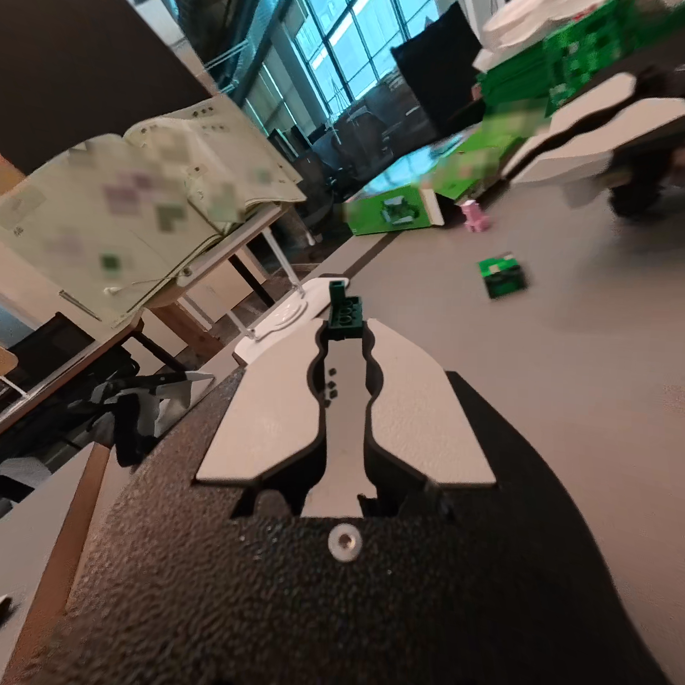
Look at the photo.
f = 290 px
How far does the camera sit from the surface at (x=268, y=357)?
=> The surface at (x=268, y=357) sits about 100 mm away.
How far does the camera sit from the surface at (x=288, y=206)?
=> The surface at (x=288, y=206) sits about 497 mm away.
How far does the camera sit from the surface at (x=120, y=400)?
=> The surface at (x=120, y=400) sits about 411 mm away.
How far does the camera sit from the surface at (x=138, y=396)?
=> The surface at (x=138, y=396) sits about 438 mm away.
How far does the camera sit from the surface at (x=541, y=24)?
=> The surface at (x=541, y=24) sits about 444 mm away.
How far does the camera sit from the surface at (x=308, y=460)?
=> The surface at (x=308, y=460) sits about 69 mm away.
